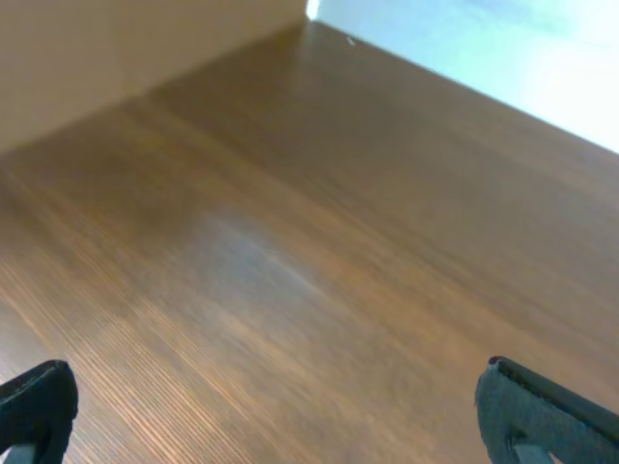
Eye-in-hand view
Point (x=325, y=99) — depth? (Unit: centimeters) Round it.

62 centimeters

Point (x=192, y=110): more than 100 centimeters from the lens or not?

no

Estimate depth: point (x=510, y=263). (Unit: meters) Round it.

0.46 meters

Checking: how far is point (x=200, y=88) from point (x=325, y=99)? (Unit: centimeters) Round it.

18 centimeters

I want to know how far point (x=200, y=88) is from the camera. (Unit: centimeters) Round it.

59 centimeters

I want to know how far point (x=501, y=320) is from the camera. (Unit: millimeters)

410 millimeters

